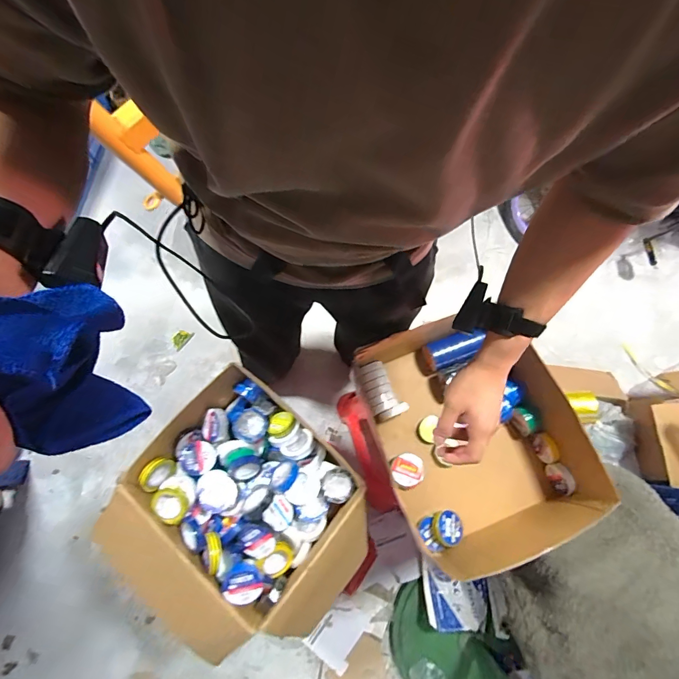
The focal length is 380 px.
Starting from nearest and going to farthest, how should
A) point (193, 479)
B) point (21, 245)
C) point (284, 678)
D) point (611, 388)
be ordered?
point (21, 245), point (193, 479), point (284, 678), point (611, 388)

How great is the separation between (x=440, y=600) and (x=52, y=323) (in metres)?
1.315

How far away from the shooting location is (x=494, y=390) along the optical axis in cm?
47.6

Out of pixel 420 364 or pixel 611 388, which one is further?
pixel 611 388

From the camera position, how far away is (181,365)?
1464mm

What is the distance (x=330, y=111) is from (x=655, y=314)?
1984mm

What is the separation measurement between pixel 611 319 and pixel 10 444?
2.029 meters

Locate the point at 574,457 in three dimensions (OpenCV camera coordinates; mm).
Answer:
(485, 243, 777)

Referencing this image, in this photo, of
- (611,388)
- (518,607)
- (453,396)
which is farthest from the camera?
(611,388)

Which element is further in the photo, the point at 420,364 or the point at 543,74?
the point at 420,364

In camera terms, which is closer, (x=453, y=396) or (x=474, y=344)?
(x=453, y=396)

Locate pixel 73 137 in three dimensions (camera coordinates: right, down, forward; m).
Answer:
(-0.229, -0.174, 0.325)

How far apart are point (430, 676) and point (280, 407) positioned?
98.4 cm

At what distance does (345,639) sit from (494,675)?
443 mm

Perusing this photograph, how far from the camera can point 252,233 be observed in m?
0.412

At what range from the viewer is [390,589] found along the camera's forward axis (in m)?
1.241

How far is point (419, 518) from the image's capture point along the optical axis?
2.730ft

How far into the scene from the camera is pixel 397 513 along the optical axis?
1313 mm

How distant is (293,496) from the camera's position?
0.766 meters

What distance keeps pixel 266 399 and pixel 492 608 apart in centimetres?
102.3

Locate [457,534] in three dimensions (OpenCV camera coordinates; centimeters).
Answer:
(25.2, 41.8, 80.6)

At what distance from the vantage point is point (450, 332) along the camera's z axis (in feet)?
2.921

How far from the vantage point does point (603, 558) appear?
2.792 ft
